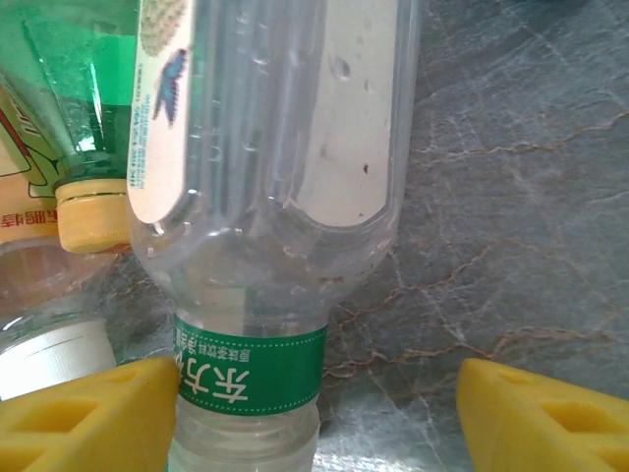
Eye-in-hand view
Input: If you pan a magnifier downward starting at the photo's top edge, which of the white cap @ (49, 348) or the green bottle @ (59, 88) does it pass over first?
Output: the green bottle
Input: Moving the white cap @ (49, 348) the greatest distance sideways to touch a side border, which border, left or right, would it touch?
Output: right
